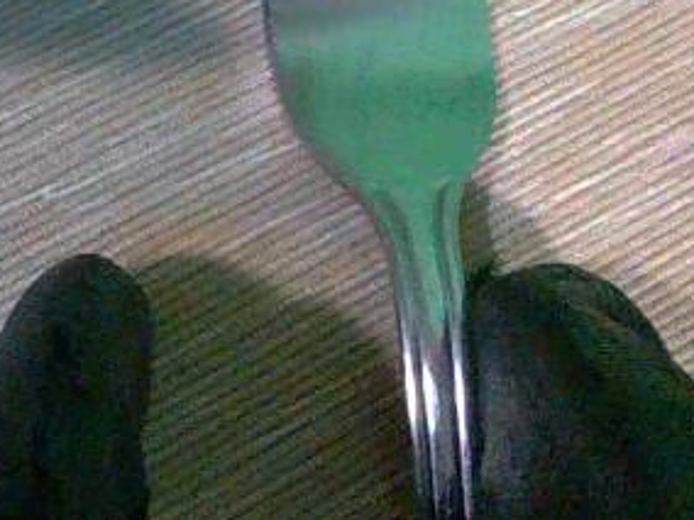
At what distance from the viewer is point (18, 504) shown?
6.4 centimetres

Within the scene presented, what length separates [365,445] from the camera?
97 millimetres

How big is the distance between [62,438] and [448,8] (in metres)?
0.07

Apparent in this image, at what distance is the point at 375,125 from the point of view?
11.2cm

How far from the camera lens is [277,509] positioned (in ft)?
0.31

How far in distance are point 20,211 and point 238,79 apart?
2.7 cm

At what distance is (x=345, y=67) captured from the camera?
110 mm

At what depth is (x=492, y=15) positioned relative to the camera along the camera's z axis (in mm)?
113

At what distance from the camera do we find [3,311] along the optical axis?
0.10 metres

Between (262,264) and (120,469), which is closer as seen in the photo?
(120,469)

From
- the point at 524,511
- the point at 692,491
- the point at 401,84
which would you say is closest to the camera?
the point at 692,491

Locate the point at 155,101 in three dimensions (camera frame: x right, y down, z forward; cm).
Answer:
(-2.1, -1.7, 10.5)

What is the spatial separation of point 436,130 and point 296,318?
0.03m

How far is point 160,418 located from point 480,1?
0.189 ft

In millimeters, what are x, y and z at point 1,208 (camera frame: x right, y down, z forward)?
(-37, -5, 101)

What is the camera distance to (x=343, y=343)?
0.10m

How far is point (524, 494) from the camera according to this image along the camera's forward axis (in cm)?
9.1

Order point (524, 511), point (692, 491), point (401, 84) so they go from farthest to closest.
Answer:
1. point (401, 84)
2. point (524, 511)
3. point (692, 491)

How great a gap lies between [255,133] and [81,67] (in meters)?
0.02

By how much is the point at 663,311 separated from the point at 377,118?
36 millimetres

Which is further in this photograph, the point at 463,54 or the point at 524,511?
the point at 463,54

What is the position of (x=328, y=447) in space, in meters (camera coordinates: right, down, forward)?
(-0.002, 0.018, 0.096)
